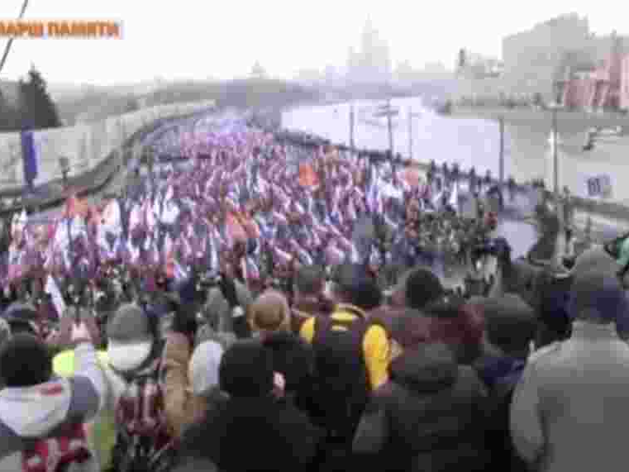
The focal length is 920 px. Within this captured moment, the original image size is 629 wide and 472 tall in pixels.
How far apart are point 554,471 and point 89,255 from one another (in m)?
12.3

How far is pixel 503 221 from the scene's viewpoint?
20055 millimetres

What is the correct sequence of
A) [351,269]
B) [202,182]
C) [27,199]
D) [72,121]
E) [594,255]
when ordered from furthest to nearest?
[72,121] > [27,199] > [202,182] > [351,269] > [594,255]

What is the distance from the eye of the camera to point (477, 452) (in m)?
2.32

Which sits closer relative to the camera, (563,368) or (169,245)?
(563,368)

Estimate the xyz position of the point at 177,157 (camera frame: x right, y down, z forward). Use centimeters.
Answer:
(-534, -306, 3582)

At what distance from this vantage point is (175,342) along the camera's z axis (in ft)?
9.33

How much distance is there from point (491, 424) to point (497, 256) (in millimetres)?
2020

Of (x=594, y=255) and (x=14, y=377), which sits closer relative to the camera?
(x=14, y=377)

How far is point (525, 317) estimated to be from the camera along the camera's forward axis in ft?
8.42

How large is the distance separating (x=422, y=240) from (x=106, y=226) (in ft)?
17.1

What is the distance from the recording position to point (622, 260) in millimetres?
3037

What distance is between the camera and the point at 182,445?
2.28 meters

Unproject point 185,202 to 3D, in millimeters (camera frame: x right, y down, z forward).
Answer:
(-2592, -665, 18506)

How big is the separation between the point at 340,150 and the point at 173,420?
33.4 meters

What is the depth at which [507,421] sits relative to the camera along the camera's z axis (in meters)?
2.39

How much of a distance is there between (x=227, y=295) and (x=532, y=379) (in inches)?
90.0

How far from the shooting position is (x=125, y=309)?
2.76m

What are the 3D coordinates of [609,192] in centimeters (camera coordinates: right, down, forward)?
(792, -118, 2490)

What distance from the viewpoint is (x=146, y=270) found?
12885 millimetres

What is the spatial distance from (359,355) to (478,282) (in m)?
3.91

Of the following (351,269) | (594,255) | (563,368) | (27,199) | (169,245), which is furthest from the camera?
(27,199)

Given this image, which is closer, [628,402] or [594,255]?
[628,402]
